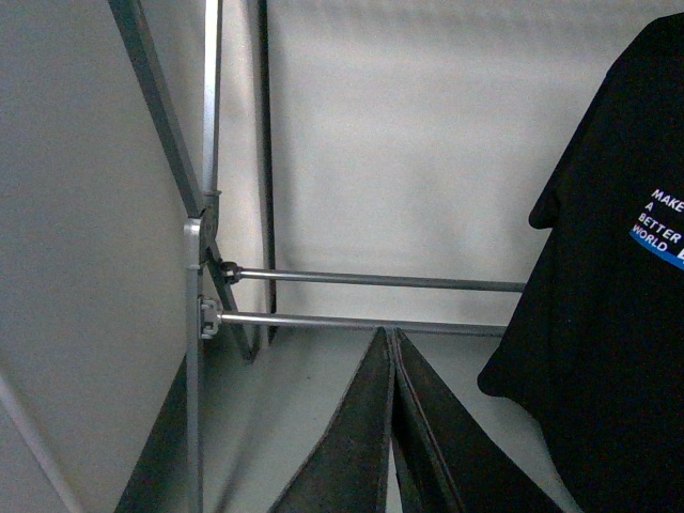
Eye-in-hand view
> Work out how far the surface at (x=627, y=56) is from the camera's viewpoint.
about 0.654m
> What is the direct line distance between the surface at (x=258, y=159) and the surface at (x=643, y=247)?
about 1.030m
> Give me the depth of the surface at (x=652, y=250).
about 0.639m
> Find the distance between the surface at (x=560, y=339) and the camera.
about 0.784m
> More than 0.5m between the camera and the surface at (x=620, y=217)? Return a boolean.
true
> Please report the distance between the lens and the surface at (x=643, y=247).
about 0.651m
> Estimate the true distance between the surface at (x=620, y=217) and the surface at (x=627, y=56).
about 0.249m
